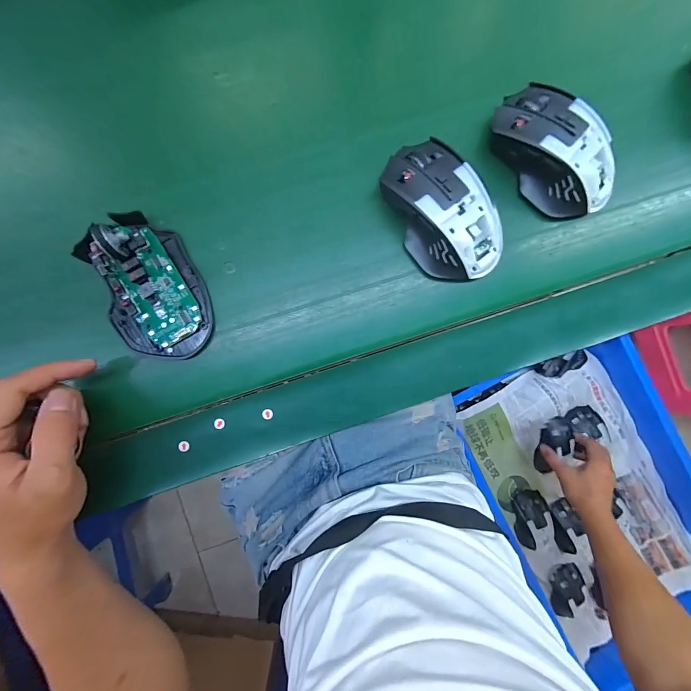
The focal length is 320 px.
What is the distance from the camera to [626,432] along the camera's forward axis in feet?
2.205

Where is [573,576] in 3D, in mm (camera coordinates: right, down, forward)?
(435, 442, 621)

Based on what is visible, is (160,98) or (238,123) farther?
(238,123)

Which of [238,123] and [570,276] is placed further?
[238,123]

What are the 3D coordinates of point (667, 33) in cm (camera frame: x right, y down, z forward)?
(52.7, -51.0, 53.2)

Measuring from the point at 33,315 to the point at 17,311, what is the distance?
1.7 cm

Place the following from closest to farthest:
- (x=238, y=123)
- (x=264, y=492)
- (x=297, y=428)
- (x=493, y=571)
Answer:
(x=297, y=428) → (x=493, y=571) → (x=264, y=492) → (x=238, y=123)

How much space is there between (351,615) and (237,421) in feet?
0.682

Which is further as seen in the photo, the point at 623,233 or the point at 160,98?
the point at 160,98

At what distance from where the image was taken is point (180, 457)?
0.253 meters

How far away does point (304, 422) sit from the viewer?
264 mm

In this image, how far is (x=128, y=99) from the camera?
0.427m

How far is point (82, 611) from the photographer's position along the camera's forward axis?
241 millimetres

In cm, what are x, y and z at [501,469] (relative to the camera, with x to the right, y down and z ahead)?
(31.2, 24.8, 65.0)

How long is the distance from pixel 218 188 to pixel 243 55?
0.623 ft

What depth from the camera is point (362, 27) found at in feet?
1.626

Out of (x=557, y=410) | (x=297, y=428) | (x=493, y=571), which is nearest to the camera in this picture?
(x=297, y=428)

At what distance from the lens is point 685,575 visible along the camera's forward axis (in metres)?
0.661

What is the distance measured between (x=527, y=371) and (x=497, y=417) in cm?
11.7

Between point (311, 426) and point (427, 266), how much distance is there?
162mm

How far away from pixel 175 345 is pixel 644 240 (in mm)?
413

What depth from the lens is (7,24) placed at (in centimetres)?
33.2

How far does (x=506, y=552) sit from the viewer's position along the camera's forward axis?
14.30 inches
